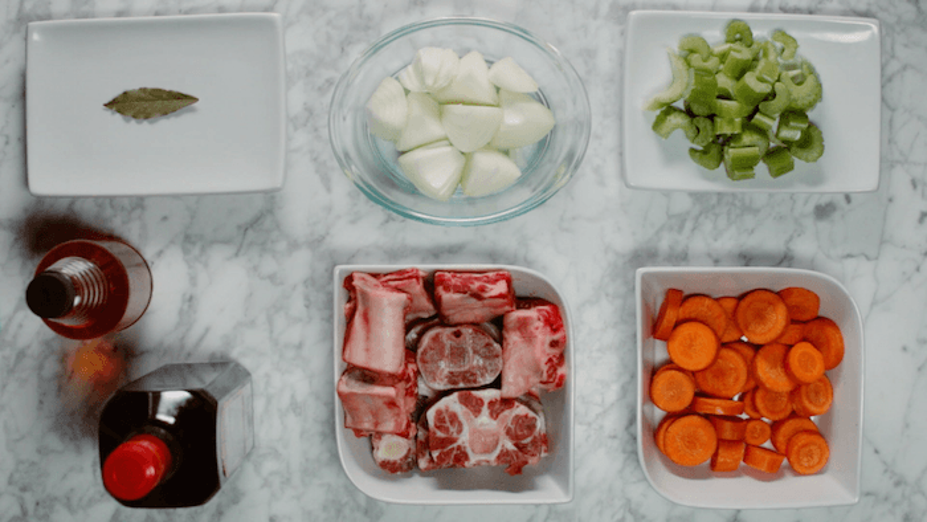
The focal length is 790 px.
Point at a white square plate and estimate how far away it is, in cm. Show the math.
Position in the image: (168, 141)
Endpoints: (28, 111), (285, 98)
Size in pixels = √((285 - 28)² + (111 - 98)²) = 257 px
Real size ≈ 17.7 cm
Distance = focal length × real size / size in pixels = 790 × 17.7 / 257 = 54.4 cm
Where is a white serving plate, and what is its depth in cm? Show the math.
Position in the image: (832, 114)
Endpoints: (625, 101), (879, 104)
Size in pixels = √((879 - 625)² + (104 - 101)²) = 254 px
Real size ≈ 17.6 cm
Distance = focal length × real size / size in pixels = 790 × 17.6 / 254 = 54.7 cm
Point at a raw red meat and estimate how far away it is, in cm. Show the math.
Position in the image: (481, 432)
Endpoints: (419, 435), (546, 429)
Size in pixels = √((546 - 419)² + (435 - 429)²) = 127 px
Real size ≈ 8.5 cm
Distance = focal length × real size / size in pixels = 790 × 8.5 / 127 = 52.9 cm
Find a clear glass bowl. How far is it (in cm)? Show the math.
Position in the image: (493, 47)
Endpoints: (329, 126), (588, 118)
Size in pixels = √((588 - 329)² + (126 - 118)²) = 259 px
Real size ≈ 17.7 cm
Distance = focal length × real size / size in pixels = 790 × 17.7 / 259 = 54.0 cm
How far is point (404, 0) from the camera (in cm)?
55.3
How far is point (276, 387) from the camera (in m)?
0.566
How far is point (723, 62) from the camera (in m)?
0.525
